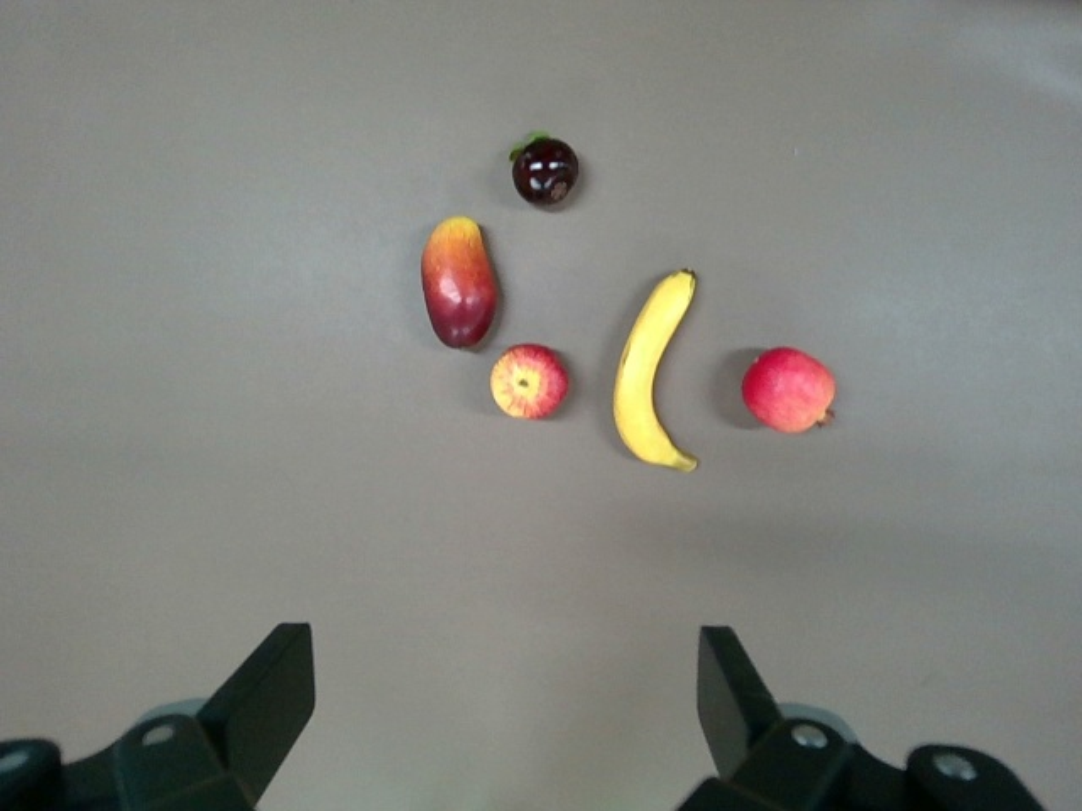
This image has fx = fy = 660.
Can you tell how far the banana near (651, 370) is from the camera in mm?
610
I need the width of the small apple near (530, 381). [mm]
71
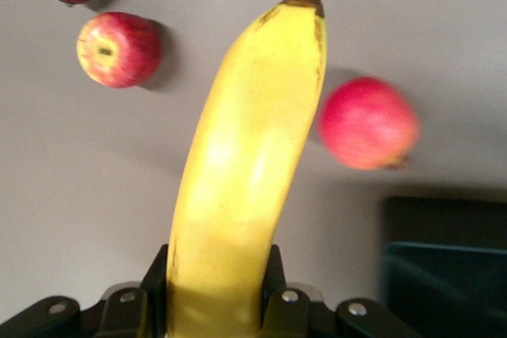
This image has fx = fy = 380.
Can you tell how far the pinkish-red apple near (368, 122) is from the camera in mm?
290
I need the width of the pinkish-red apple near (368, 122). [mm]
79
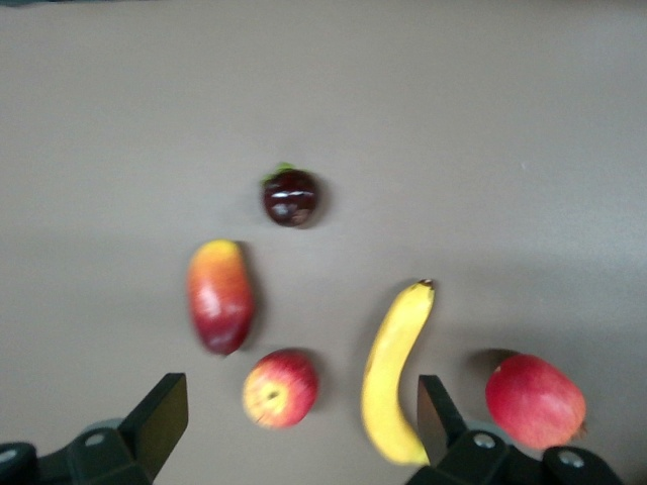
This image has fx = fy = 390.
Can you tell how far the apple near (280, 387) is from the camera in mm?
372
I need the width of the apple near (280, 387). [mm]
73
